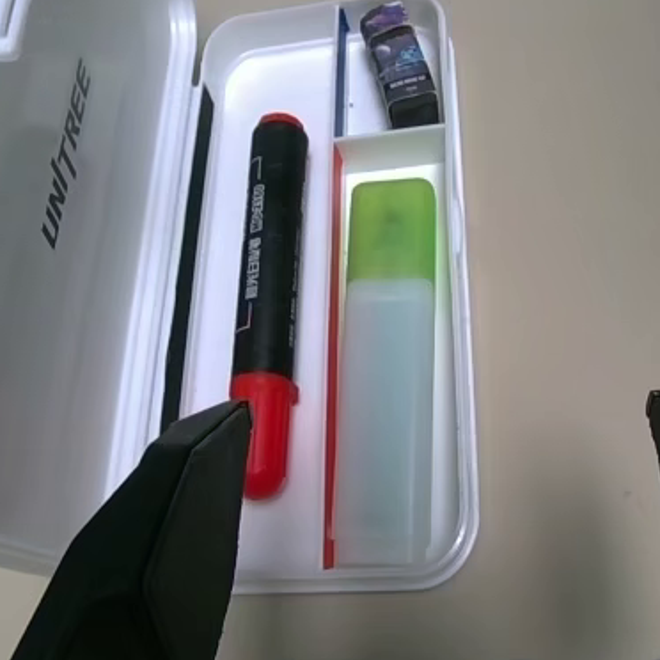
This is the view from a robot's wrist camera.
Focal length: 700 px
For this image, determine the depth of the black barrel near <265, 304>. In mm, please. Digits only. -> 205
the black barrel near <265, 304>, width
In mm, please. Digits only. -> 17
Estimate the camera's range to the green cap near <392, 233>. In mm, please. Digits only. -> 215
